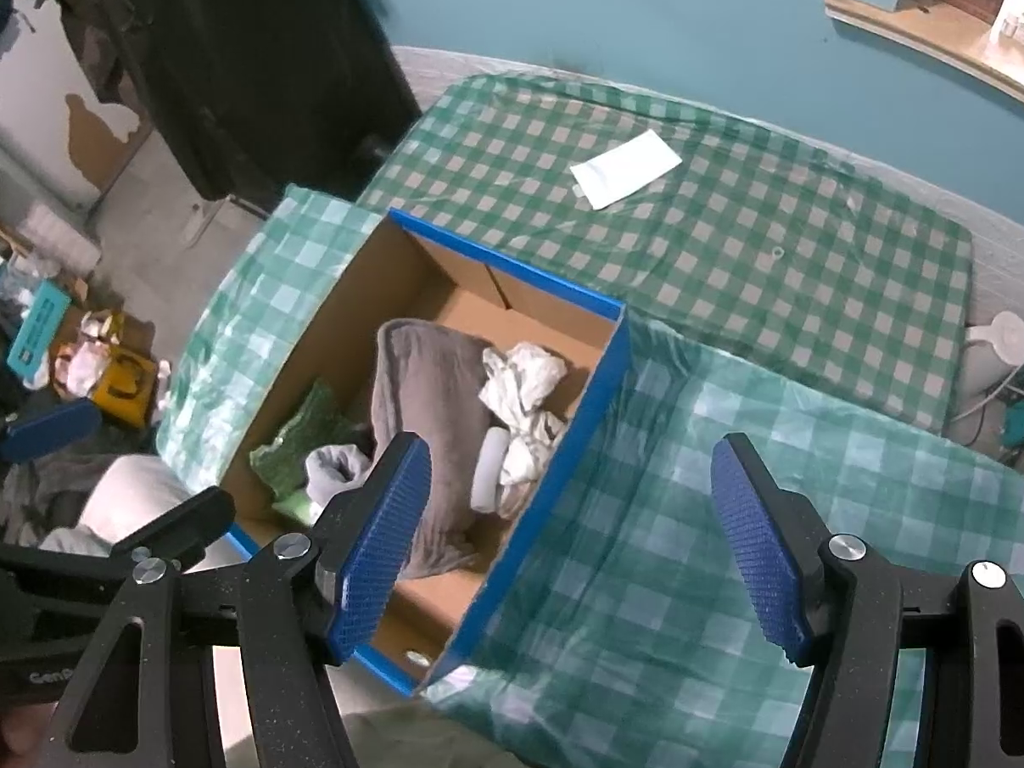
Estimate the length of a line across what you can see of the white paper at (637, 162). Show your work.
Physical size ≈ 19.5 cm
Endpoints: (578, 191), (671, 147)
Size in pixels = √((671 − 578)² + (191 − 147)²) = 103 px
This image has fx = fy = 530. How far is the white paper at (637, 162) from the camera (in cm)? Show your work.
Depth = focal length × physical size ÷ size in pixels = 530 × 19.5 ÷ 103 = 100.3 cm
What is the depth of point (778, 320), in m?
0.783
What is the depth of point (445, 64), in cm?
114.9
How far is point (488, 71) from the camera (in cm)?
111.3
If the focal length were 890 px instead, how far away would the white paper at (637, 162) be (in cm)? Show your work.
Depth = focal length × physical size ÷ size in pixels = 890 × 19.5 ÷ 103 = 168.5 cm
